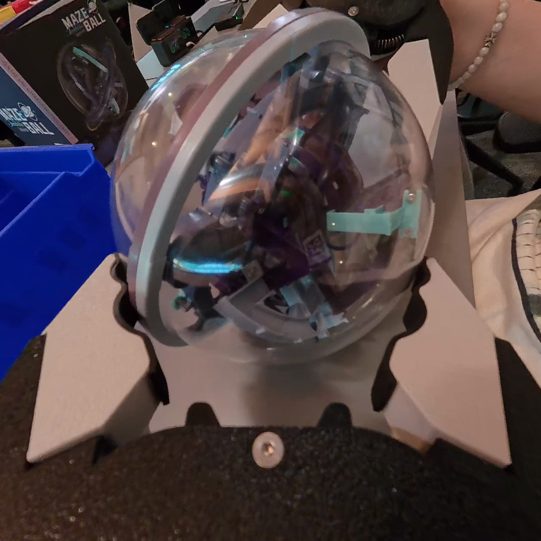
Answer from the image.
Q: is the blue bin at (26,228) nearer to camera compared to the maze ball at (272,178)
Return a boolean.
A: false
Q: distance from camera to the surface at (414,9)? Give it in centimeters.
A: 15.0
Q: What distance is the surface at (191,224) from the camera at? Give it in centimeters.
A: 7.9
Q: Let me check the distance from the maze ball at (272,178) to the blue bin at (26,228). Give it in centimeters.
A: 20.6
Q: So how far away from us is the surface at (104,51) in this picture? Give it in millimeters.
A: 380
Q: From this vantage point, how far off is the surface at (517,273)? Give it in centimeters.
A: 18.5
